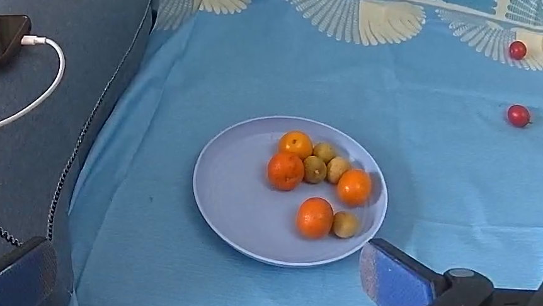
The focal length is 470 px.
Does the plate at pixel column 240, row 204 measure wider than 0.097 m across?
yes
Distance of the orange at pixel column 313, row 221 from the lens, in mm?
416 mm
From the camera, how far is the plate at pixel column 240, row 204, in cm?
46.2 cm
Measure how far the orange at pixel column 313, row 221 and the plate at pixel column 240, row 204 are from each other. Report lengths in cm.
7.9 cm
